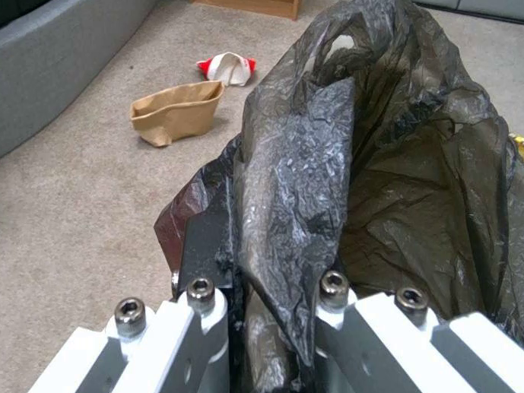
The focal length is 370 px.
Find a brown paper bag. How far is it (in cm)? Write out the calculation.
Position in the image: (175, 114)
Opposite edges: (133, 128), (220, 100)
Apparent size = sqrt((220 - 133)**2 + (128 - 100)**2) = 91 px
True size ~ 17.4 cm
Depth = focal length * true size / apparent size = 370 * 17.4 / 91 = 70.7 cm
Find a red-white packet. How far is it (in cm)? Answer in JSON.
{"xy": [227, 66], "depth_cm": 85.1}
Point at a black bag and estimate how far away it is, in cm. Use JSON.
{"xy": [342, 151], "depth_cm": 13.3}
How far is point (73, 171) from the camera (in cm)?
67.7
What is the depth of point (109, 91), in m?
0.837
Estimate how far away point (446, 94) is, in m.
0.180
